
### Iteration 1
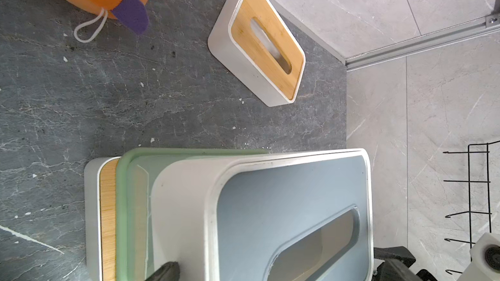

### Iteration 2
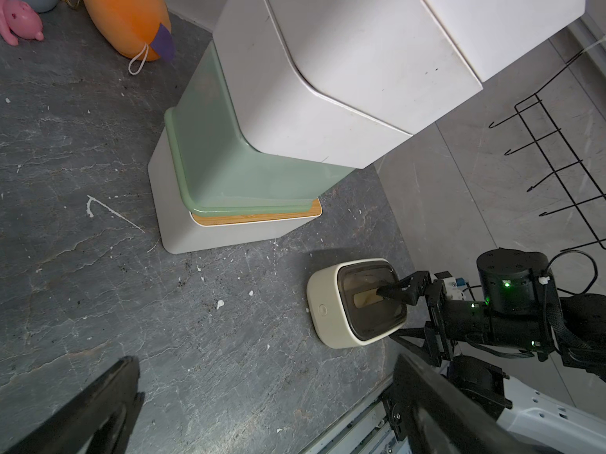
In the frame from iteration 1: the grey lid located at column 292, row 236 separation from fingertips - 3 centimeters
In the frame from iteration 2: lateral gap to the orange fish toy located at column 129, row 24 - 18 centimeters to the left
